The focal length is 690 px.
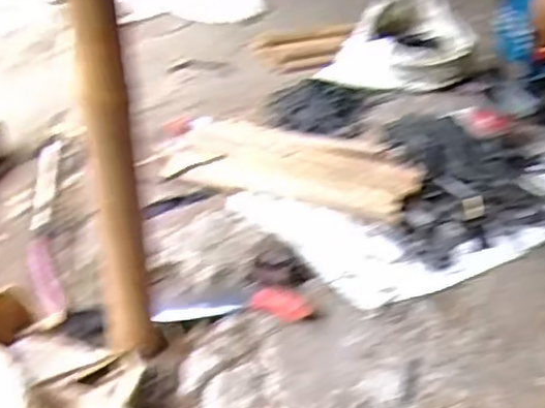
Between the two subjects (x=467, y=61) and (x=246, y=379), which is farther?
(x=467, y=61)

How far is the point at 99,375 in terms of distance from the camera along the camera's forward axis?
42.23 inches

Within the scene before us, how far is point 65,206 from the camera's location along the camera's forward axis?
5.523 ft

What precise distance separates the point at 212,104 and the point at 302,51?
0.360 meters

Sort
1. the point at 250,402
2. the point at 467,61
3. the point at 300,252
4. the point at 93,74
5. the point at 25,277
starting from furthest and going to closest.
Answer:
1. the point at 467,61
2. the point at 25,277
3. the point at 300,252
4. the point at 250,402
5. the point at 93,74

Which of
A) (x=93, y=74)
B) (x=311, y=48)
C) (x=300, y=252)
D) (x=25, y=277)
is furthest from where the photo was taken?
(x=311, y=48)

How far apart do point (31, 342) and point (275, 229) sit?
0.501 metres

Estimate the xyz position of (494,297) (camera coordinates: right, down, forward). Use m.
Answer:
(0.411, 0.174, 1.235)

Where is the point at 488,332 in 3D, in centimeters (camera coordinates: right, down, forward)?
(37.6, 22.3, 116.1)

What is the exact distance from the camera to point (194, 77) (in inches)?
85.04

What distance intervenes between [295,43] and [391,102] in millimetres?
536

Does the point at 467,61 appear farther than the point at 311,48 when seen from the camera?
No

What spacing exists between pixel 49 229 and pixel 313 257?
66.2 centimetres

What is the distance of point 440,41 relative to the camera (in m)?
1.890

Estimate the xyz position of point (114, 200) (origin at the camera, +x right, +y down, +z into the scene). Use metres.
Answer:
(-0.232, -0.004, 1.036)

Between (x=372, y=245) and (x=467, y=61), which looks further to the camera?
(x=467, y=61)

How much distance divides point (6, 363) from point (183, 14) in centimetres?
180.3

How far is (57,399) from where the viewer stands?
0.963 metres

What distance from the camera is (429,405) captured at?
3.415 feet

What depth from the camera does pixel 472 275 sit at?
4.259 feet

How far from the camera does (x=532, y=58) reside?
5.800 feet

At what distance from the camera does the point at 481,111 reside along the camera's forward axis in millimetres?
1636

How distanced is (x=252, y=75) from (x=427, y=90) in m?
0.609
